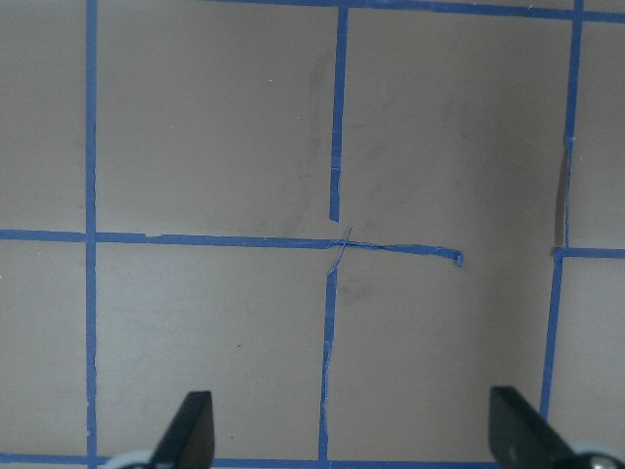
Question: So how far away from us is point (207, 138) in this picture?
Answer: Approximately 44.6 centimetres

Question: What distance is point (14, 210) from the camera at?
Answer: Approximately 44.6 centimetres

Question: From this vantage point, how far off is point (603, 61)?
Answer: Approximately 45.0 centimetres

